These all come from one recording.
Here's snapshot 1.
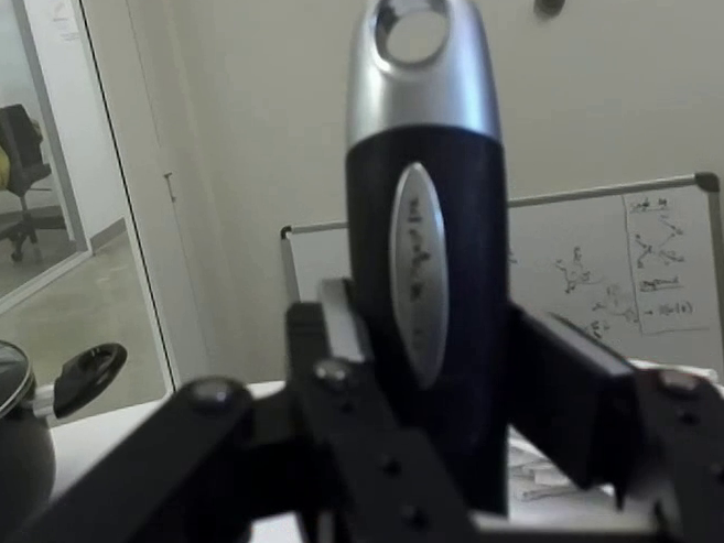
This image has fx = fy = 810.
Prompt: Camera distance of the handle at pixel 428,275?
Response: 0.5 feet

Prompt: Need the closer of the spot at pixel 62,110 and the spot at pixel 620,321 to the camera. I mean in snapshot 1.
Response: the spot at pixel 620,321

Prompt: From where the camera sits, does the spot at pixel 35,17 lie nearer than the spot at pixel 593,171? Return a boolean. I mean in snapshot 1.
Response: false

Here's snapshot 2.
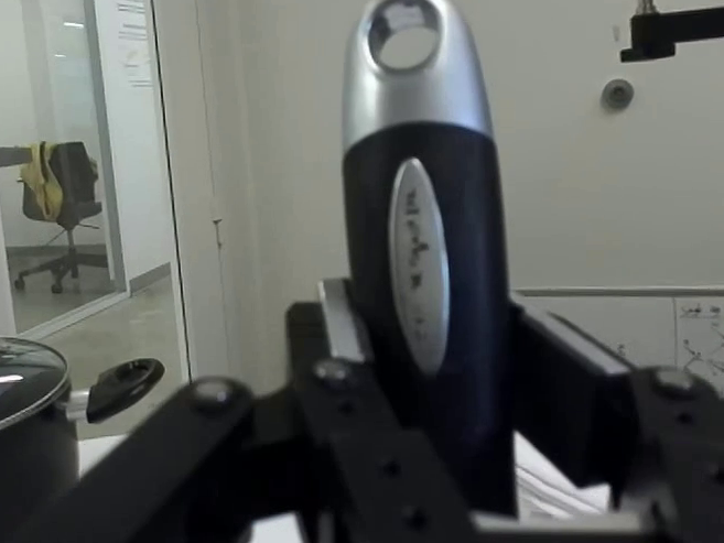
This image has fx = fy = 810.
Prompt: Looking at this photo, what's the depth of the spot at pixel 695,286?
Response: 5.8 feet

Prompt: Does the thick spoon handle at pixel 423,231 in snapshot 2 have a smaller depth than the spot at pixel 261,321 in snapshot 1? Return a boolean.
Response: true

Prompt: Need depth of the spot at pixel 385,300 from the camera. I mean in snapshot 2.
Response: 0.5 feet

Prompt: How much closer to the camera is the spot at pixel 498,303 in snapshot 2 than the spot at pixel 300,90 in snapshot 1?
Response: 5.7 feet

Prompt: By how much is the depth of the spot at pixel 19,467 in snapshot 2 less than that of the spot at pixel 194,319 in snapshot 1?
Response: 4.9 feet

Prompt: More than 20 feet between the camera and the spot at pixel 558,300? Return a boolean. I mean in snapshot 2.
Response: false

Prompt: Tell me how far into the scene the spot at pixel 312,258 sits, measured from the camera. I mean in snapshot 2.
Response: 6.6 feet

